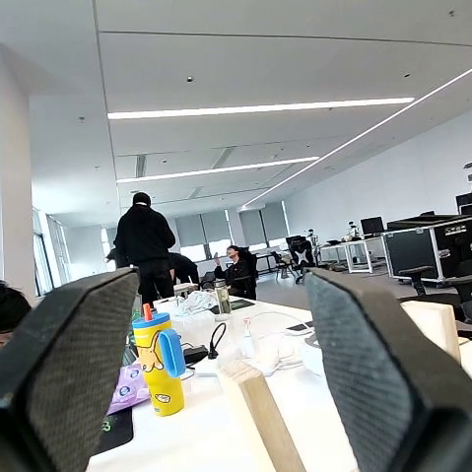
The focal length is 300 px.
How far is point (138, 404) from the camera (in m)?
0.72
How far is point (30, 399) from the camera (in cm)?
5.3
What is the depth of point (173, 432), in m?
0.56
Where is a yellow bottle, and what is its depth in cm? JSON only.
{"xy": [162, 358], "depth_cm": 62.7}
